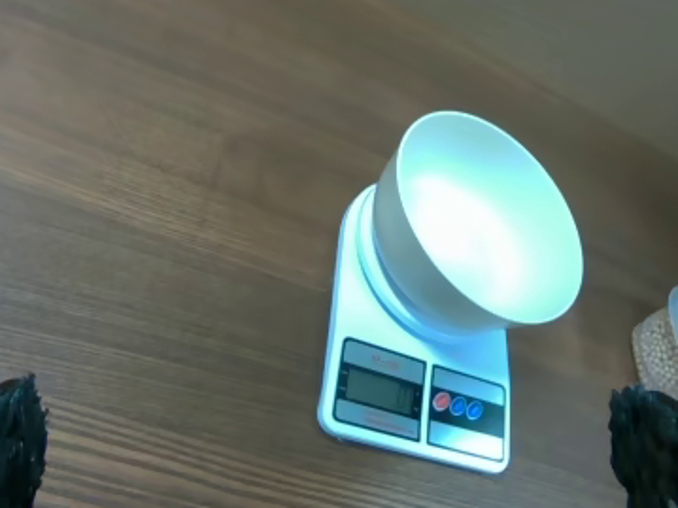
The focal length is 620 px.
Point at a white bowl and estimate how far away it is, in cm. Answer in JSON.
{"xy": [474, 229], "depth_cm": 50.1}
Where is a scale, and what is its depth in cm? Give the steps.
Position in the image: (414, 382)
Opposite edges: (413, 456), (491, 125)
Span in pixels = √((491 - 413)² + (456 - 125)²) = 340 px
True span ≈ 24.9 cm
Distance from the camera = focal length × true span / span in pixels = 620 × 24.9 / 340 = 45.4 cm
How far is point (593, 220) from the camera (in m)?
0.676
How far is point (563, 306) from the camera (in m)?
0.417
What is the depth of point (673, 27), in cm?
69.7
